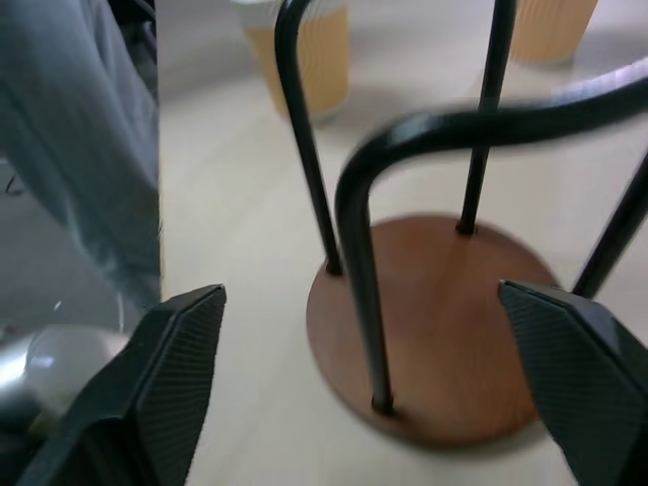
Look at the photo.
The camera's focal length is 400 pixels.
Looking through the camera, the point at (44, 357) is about 31.4 cm away.
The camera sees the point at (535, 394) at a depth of 8.6 cm.
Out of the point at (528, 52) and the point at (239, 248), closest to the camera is the point at (239, 248).
